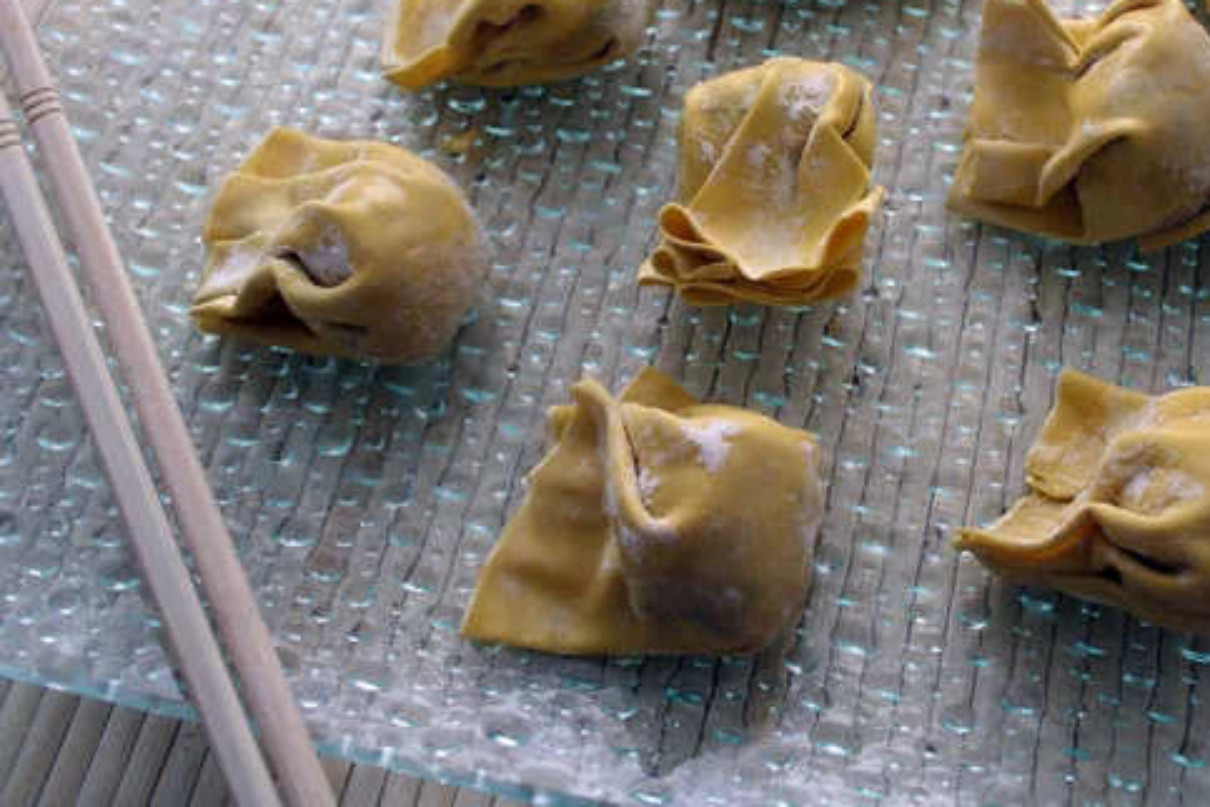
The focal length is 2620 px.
- What's the raw dumpling at (655, 530)'s width?
- 1.9 inches
- Depth to the raw dumpling at (655, 530), please.
- 13.7 inches
